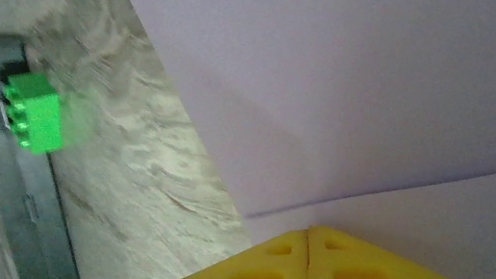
What's the camera's distance to the small green block @ (35, 110)?

24.9 cm.

